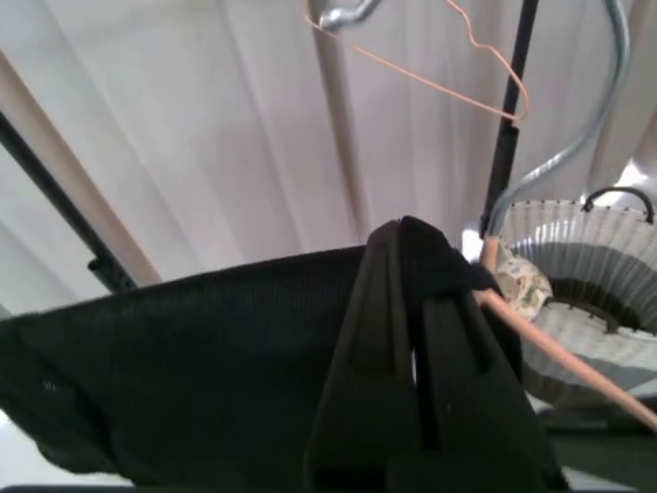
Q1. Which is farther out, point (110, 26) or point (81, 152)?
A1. point (81, 152)

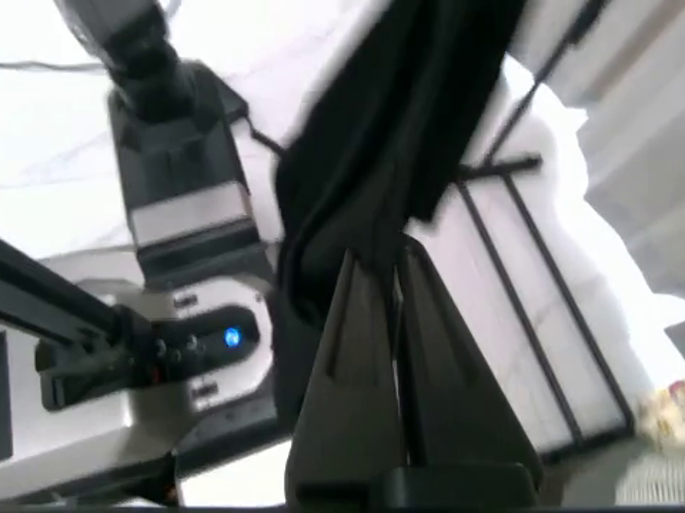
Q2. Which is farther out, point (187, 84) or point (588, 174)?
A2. point (588, 174)

